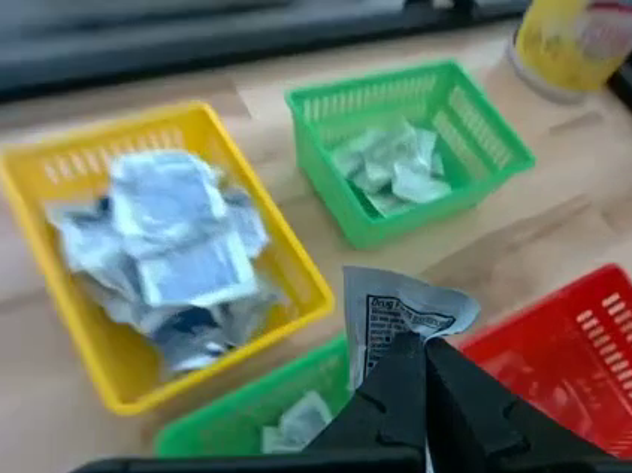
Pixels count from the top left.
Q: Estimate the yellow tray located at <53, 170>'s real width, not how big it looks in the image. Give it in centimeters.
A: Maybe 11.6 cm.
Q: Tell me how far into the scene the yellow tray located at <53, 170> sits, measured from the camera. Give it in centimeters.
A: 26.0 cm, roughly.
